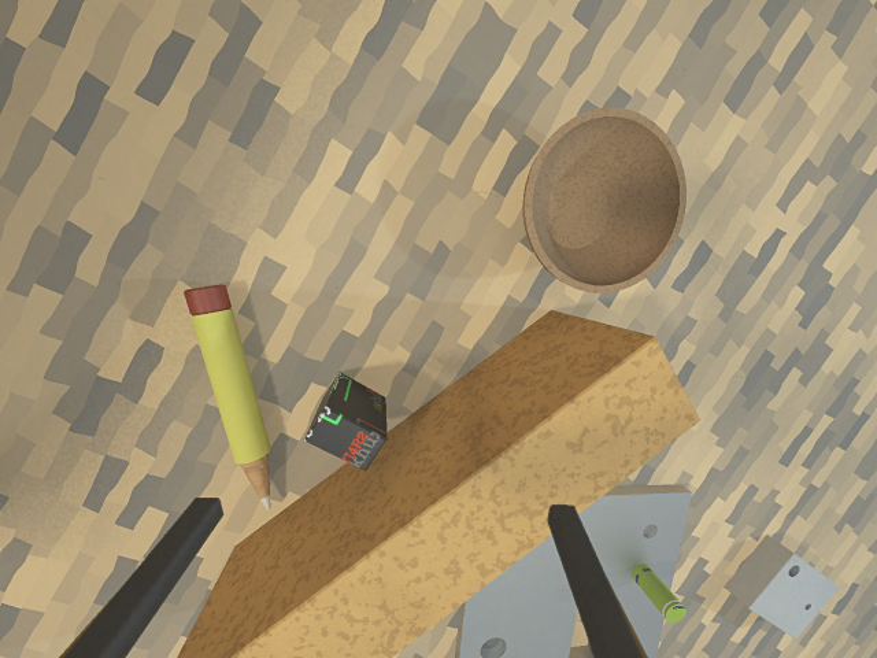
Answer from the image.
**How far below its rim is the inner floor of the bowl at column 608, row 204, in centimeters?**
3.0cm

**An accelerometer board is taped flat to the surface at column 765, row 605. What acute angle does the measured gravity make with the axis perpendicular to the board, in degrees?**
0 deg

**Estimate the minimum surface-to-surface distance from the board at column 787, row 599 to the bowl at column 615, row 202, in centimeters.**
26.8cm

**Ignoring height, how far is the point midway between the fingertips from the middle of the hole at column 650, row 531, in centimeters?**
22.3cm

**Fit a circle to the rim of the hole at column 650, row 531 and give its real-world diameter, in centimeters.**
1.2cm

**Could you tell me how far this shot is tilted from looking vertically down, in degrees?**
14 deg

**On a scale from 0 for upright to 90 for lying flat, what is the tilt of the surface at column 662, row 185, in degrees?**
25 deg

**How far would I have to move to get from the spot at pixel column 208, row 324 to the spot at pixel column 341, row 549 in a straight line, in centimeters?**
12.3cm

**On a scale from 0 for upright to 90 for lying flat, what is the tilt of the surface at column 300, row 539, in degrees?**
0 deg

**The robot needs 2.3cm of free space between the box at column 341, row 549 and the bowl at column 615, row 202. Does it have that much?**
no

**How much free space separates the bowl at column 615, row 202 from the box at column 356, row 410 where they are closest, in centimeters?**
11.4cm

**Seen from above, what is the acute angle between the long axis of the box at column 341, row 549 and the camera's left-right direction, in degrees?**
36 deg

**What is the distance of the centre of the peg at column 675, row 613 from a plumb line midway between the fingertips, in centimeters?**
24.0cm

